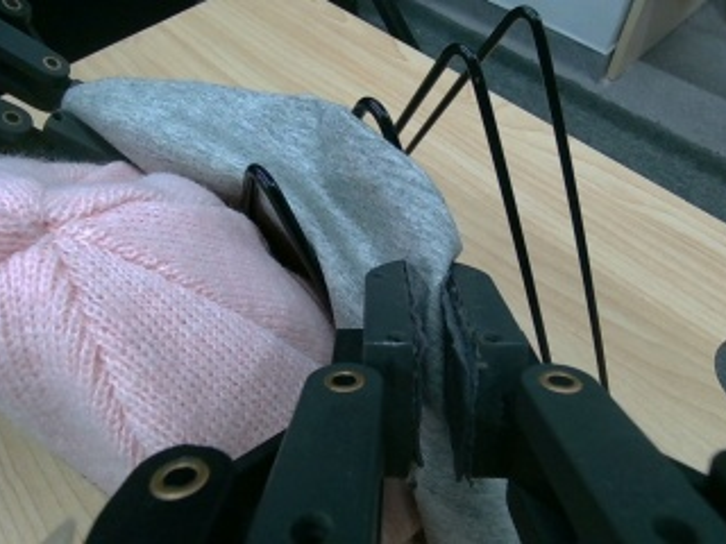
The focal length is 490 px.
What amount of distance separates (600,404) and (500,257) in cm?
24.9

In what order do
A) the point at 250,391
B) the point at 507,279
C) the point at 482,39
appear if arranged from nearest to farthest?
the point at 250,391 < the point at 507,279 < the point at 482,39

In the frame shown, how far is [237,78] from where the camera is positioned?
0.420 meters

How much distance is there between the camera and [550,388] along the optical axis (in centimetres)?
6.5

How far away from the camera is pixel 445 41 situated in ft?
4.712

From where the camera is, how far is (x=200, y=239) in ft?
0.294

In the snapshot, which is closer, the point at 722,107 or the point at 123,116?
the point at 123,116

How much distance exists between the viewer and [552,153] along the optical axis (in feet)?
1.142

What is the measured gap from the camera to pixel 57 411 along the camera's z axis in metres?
0.078

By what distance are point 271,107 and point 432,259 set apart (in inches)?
2.54

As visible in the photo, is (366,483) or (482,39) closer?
(366,483)

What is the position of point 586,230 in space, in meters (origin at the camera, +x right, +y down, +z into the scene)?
(0.143, -0.027, 0.310)

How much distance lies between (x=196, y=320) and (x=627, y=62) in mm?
1491

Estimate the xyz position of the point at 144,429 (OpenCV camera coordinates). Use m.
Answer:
(-0.030, 0.021, 0.068)

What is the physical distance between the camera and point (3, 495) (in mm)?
247

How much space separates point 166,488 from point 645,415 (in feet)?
0.839

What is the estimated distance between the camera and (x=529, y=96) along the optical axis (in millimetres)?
1275

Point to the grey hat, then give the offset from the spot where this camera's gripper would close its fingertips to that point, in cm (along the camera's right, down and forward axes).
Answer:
(289,146), offset (-3.2, -3.8, 1.4)
